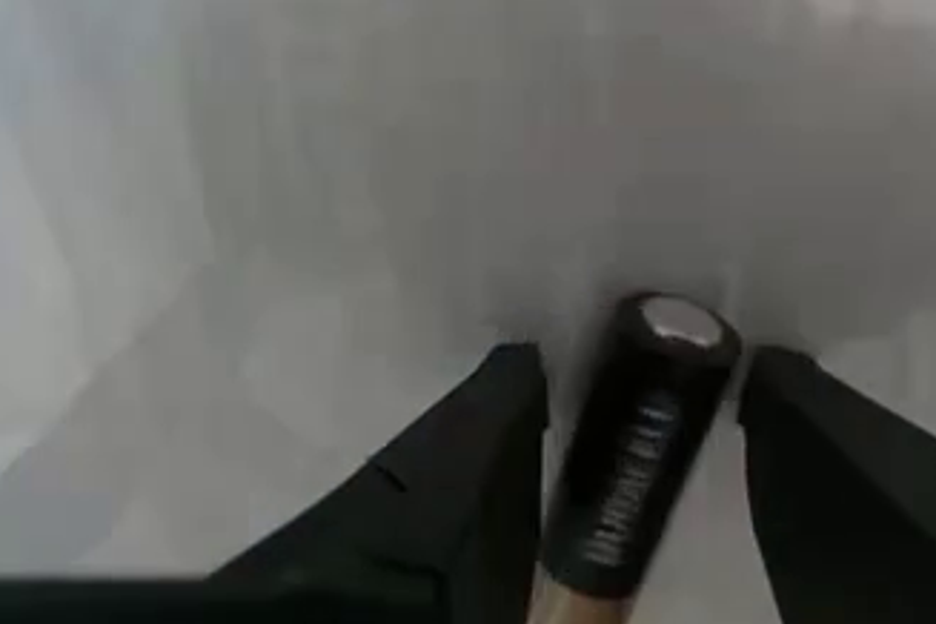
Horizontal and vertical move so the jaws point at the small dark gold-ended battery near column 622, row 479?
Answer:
Left 0.5 cm / down 0.2 cm.
